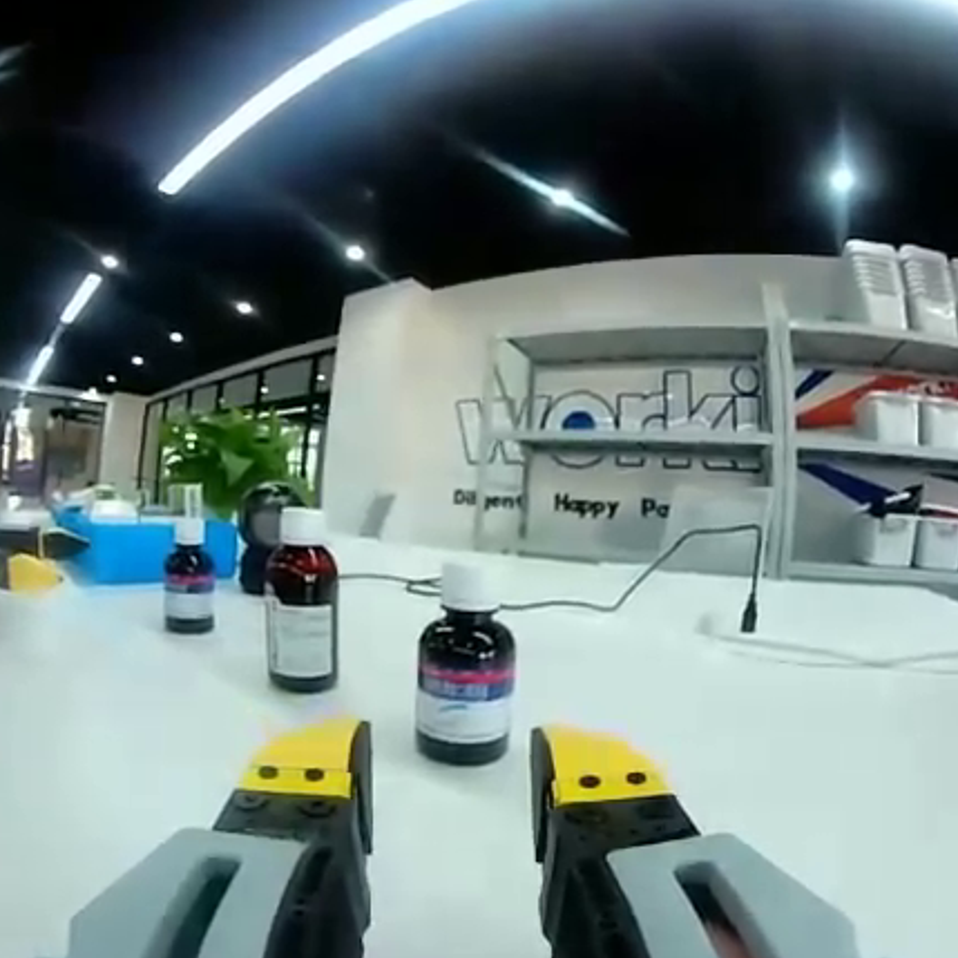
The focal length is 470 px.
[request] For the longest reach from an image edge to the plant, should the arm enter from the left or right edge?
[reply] Right.
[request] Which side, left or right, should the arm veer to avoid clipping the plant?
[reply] Right.
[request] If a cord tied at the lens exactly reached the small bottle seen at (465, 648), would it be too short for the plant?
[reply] Yes.
